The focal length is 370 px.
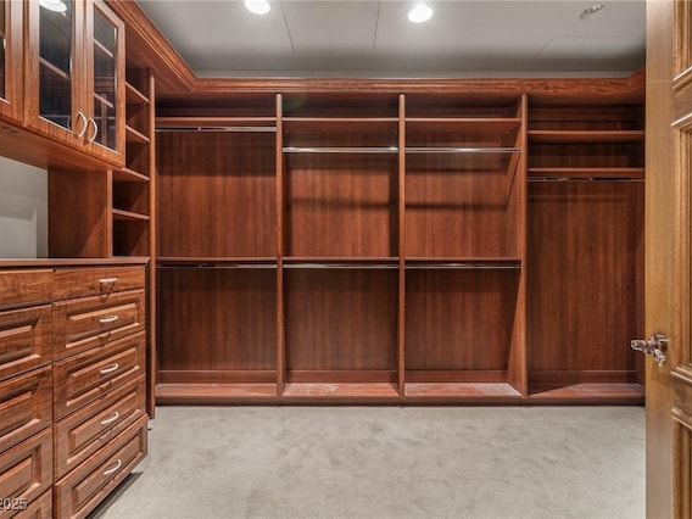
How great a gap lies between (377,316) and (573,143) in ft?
7.27

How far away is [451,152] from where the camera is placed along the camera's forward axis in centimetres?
301

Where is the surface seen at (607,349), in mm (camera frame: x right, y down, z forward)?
(2229, 764, 3110)

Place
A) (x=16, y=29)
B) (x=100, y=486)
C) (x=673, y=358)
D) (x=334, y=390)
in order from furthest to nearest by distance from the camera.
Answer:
(x=334, y=390) → (x=100, y=486) → (x=16, y=29) → (x=673, y=358)

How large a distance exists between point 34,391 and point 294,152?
2.32 m

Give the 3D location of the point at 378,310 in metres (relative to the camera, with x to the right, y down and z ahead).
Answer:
(0.28, 0.43, 3.12)

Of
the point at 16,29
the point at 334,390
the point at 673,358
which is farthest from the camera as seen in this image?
the point at 334,390

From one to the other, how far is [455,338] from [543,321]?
0.78m

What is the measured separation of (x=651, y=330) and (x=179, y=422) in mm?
2718

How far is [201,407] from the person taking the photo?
283 centimetres

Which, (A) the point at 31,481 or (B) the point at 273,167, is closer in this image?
(A) the point at 31,481

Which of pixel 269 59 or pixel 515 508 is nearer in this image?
pixel 515 508

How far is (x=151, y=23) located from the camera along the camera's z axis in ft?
6.98

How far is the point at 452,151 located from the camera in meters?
2.84

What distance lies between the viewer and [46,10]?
142 cm

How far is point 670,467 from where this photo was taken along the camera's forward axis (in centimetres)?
98

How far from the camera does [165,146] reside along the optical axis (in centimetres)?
308

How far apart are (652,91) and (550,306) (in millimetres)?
2421

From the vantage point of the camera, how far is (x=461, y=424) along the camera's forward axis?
8.29 ft

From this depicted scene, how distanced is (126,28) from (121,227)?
1.24 m

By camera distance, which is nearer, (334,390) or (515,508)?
(515,508)

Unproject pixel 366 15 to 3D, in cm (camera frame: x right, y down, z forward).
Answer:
(13, -163, 244)

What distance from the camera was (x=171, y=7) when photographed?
2392 mm
